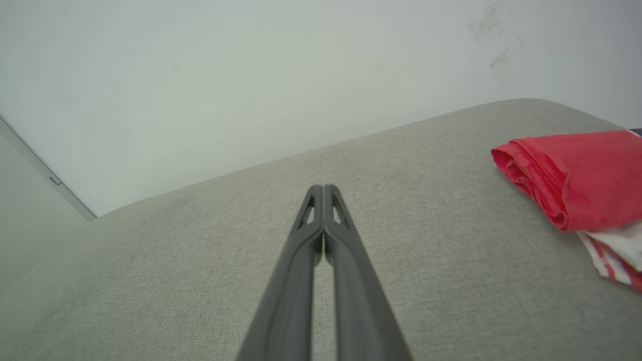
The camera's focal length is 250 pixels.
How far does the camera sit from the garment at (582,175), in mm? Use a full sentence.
The garment at (582,175) is at a depth of 188 millimeters.

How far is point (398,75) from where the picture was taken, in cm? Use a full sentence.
From the lens, point (398,75) is about 58.6 centimeters away.

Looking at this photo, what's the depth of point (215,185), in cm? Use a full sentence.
The estimated depth of point (215,185) from the camera is 50.8 centimeters.

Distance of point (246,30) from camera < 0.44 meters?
no

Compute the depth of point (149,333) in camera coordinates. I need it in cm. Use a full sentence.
Relative to the camera, point (149,333) sits at a depth of 24.0 centimeters.

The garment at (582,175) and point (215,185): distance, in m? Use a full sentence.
A straight line from the garment at (582,175) to point (215,185) would be 0.535 meters long.

